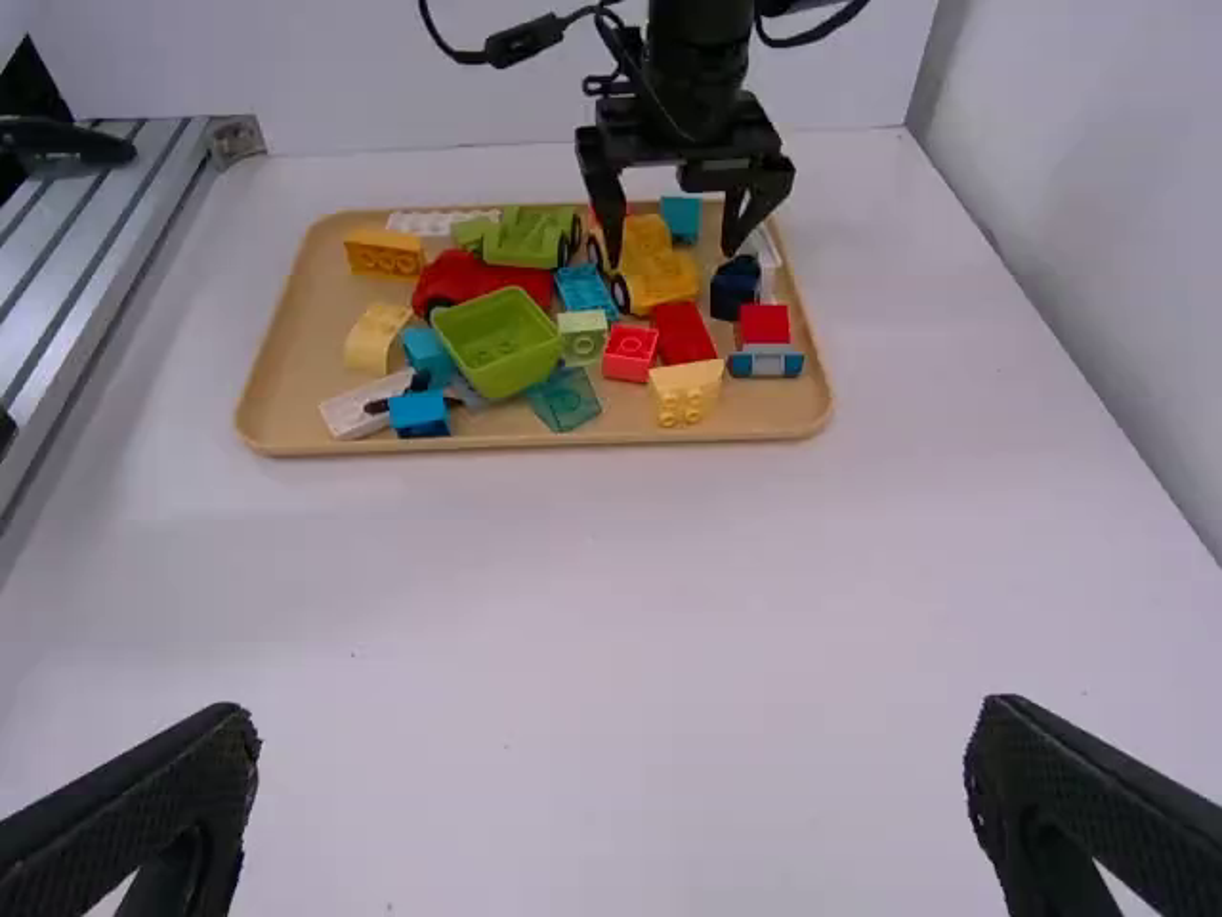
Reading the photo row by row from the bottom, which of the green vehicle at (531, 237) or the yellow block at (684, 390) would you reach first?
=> The yellow block.
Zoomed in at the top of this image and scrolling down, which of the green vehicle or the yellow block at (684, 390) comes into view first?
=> The green vehicle.
